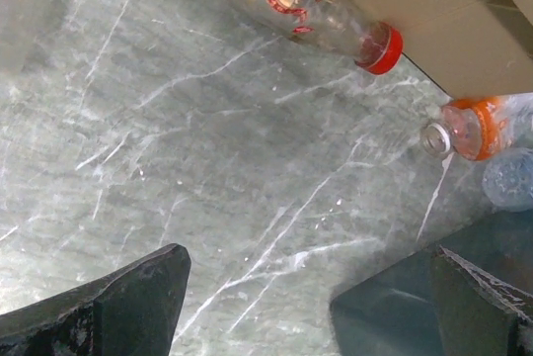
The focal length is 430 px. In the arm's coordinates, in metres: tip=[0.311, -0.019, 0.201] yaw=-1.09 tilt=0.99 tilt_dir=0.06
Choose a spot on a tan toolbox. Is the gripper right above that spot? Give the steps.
Tan toolbox: at (512, 29)
Spot straight below the gripper: (179, 221)
Error right in the picture ≈ 0.192 m
Error up in the picture ≈ 0.138 m
Picture right, in the arm's axes = (cos(yaw), sin(yaw)) = (cos(-1.09), sin(-1.09)) = (0.462, -0.887)
Picture up, in the arm's axes = (-sin(yaw), cos(yaw)) = (0.887, 0.462)
Move = error right × picture right + error up × picture up = 0.192 × (0.462, -0.887) + 0.138 × (0.887, 0.462) = (0.211, -0.107) m
New position = tip + move = (0.311, -0.019) + (0.211, -0.107) = (0.522, -0.126) m
Length of the move = √(0.211² + (-0.107)²) = 0.237 m
Lined up (within 0.02 m)? 0.237 ≥ 0.02, so no
